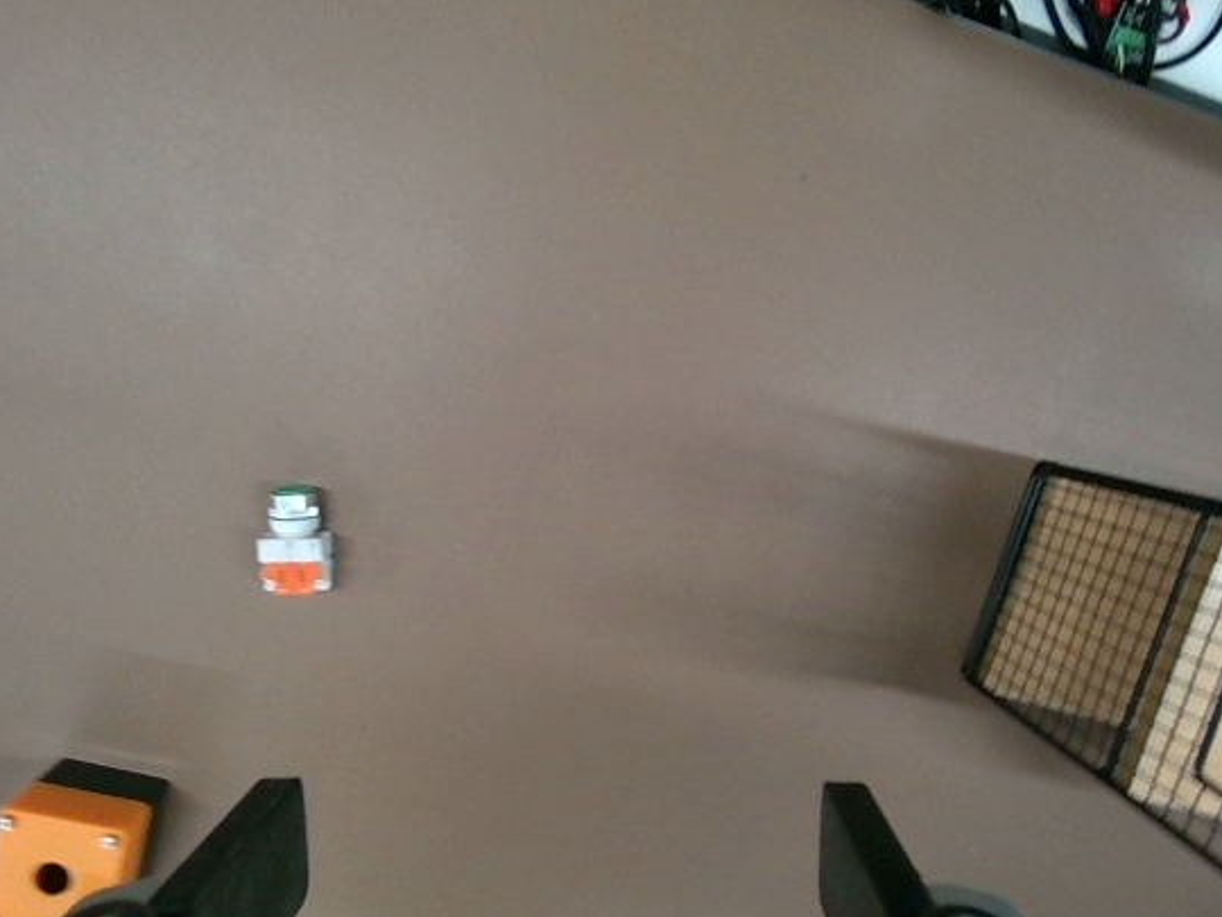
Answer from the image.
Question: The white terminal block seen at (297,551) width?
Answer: The true width of the white terminal block seen at (297,551) is 4.1 cm.

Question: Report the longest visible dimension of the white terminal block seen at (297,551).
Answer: Judging from the image, the white terminal block seen at (297,551) is about 6.5 cm long.

